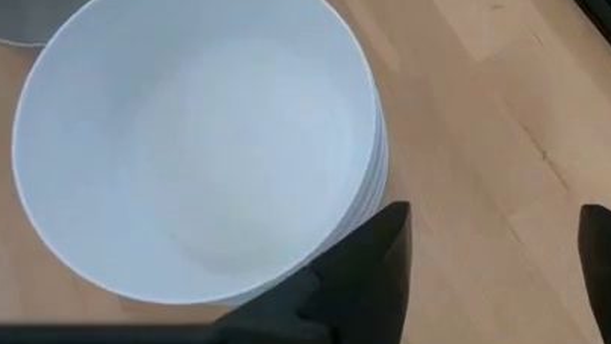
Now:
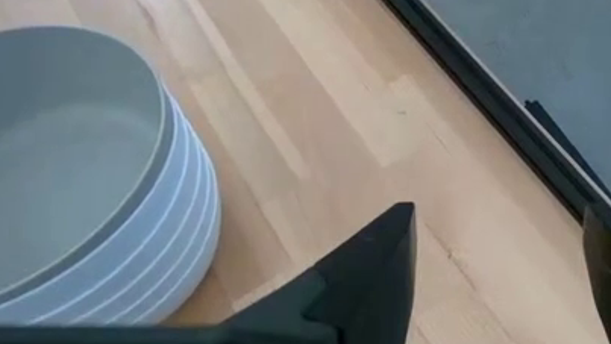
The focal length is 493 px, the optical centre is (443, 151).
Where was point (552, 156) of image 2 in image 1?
out of view
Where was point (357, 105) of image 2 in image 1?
out of view
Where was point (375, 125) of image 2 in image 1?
[469, 17]
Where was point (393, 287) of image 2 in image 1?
on the gripper
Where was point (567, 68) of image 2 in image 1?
out of view
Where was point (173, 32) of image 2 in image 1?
out of view
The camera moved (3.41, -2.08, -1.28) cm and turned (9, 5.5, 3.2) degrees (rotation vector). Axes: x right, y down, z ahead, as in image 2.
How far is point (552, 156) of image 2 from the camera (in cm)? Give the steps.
Match in image 1: out of view, so can't triangulate
Depth: about 38.7 cm
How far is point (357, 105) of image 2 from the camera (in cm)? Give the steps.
Match in image 1: out of view, so can't triangulate
Depth: about 40.9 cm
